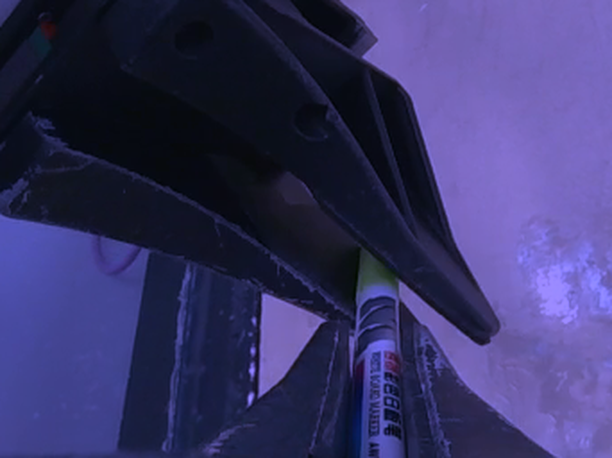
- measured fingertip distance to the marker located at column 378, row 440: 4.3 cm
